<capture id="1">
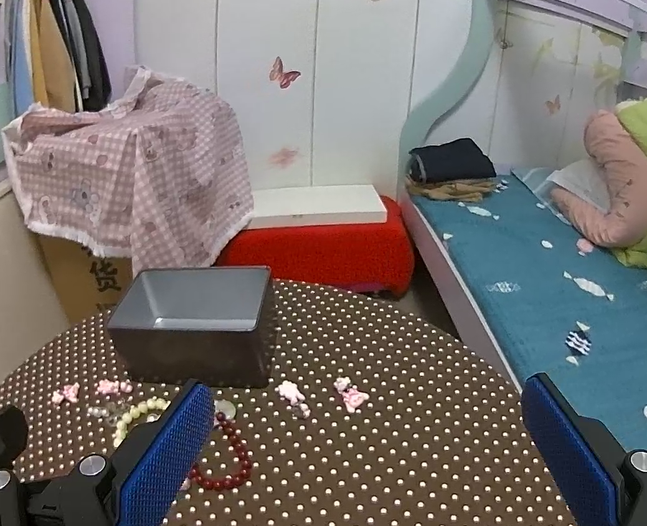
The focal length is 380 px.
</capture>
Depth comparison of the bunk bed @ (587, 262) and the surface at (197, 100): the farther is the surface at (197, 100).
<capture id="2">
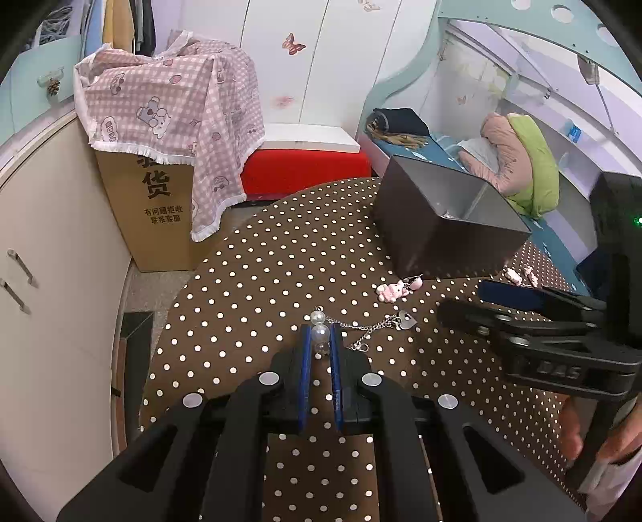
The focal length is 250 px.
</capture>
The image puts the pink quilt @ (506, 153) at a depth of 1.0 metres.
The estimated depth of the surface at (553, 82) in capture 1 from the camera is 1.4 metres.
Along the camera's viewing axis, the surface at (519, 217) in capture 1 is 1.3 metres out.
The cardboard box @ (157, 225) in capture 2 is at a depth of 0.8 metres.
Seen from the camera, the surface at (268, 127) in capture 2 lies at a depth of 1.2 metres.
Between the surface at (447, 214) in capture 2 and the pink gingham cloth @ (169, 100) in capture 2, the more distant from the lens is the pink gingham cloth @ (169, 100) in capture 2.
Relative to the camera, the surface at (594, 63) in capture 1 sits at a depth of 1.4 metres.
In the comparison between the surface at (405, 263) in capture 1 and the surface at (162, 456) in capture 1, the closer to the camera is the surface at (162, 456) in capture 1.
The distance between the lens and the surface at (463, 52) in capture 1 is 1.4 metres.
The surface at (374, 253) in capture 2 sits 0.2 metres from the camera.
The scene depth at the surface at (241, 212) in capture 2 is 1.3 metres.
